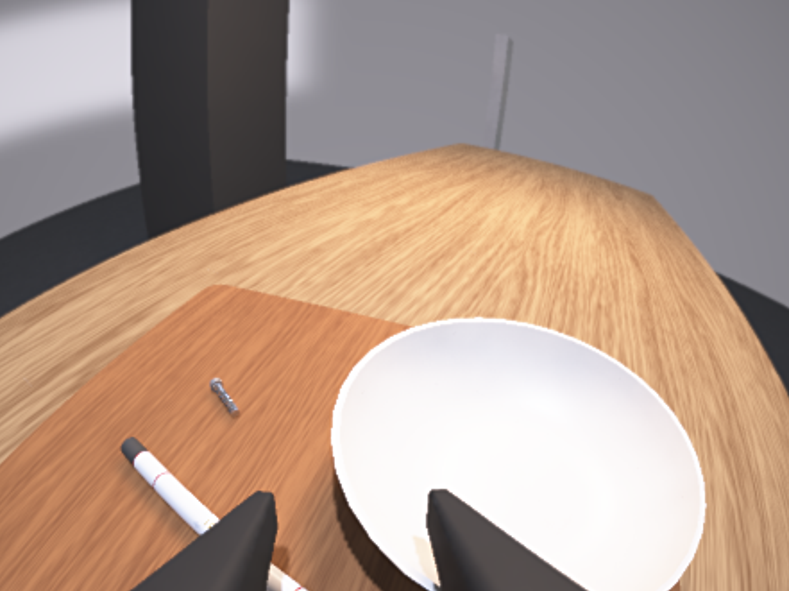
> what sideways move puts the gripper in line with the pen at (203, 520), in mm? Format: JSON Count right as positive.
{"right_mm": -60}
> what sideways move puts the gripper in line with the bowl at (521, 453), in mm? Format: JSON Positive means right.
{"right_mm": 87}
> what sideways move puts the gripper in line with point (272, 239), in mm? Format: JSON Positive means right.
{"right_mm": -80}
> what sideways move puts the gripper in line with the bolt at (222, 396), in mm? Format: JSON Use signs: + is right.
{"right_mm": -69}
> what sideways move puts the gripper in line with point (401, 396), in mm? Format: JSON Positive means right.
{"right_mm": 26}
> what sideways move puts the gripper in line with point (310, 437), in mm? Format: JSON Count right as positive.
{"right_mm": -20}
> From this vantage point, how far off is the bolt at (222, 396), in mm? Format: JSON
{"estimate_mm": 214}
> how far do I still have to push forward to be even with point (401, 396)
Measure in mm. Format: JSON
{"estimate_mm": 85}
